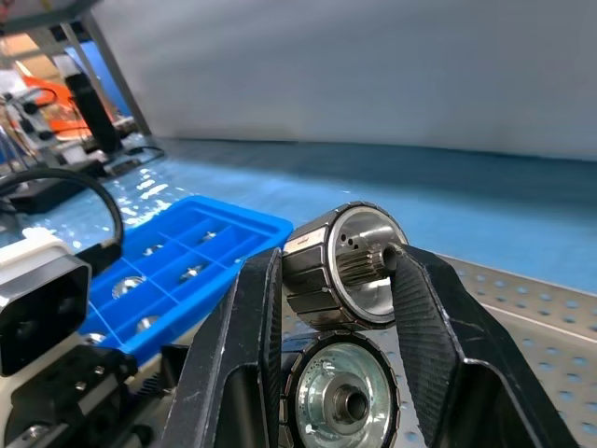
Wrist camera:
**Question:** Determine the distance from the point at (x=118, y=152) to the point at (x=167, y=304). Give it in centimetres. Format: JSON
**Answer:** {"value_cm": 100.8}

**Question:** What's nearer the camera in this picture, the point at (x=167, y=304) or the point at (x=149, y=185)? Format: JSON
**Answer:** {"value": "point at (x=167, y=304)"}

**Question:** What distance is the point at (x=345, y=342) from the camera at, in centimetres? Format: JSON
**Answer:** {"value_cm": 10.0}

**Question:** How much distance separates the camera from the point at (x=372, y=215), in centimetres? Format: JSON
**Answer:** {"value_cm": 11.0}

